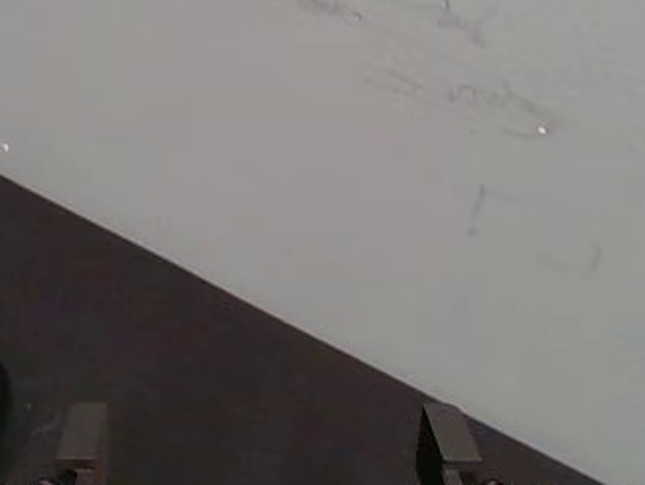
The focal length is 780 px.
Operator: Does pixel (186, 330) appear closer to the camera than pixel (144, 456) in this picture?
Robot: no
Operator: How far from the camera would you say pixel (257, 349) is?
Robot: about 41.5 centimetres
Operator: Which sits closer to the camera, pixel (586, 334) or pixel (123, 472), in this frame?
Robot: pixel (123, 472)
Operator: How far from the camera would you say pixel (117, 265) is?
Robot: about 42.6 centimetres
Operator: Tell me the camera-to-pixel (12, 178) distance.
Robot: about 45.7 centimetres
